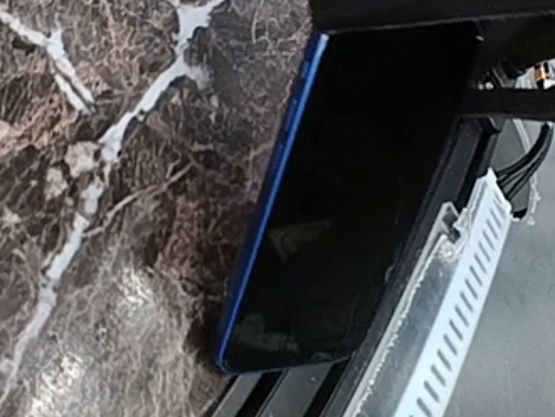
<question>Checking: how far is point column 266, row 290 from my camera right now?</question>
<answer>7.6 in.</answer>
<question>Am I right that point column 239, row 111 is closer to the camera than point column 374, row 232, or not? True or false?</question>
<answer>False.</answer>
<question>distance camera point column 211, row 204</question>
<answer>8.8 in.</answer>
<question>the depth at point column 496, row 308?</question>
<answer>14.2 in.</answer>
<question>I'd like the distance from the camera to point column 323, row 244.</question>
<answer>7.7 in.</answer>
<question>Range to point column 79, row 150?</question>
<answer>7.4 in.</answer>
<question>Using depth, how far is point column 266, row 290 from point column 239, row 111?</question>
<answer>3.3 in.</answer>
